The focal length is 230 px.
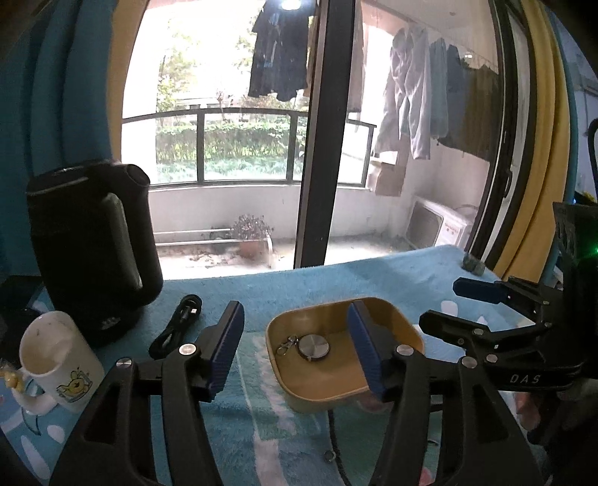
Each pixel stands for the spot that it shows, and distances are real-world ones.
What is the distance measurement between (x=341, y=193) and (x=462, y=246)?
1132 millimetres

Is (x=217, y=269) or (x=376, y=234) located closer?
(x=217, y=269)

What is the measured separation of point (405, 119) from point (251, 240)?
134.8 centimetres

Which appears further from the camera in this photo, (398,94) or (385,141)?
(385,141)

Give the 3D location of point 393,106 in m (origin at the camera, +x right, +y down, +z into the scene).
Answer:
(0.608, -0.864, 1.154)

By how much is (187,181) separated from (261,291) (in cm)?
160.3

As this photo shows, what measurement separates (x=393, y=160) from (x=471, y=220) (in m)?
0.90

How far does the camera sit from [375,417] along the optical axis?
0.18 meters

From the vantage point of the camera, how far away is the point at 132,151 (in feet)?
4.44

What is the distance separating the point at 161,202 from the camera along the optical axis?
1.54 metres

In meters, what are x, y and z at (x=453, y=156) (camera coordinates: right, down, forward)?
(1.589, -0.895, 1.794)

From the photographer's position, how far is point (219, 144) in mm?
1558

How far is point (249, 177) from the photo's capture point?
1745mm

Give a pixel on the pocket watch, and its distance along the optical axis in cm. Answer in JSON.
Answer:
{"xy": [315, 348], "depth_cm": 24.7}

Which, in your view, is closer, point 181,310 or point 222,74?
point 181,310

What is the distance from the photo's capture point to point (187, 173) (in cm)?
159.2

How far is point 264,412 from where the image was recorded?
181mm

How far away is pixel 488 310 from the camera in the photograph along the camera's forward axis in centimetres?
30.7
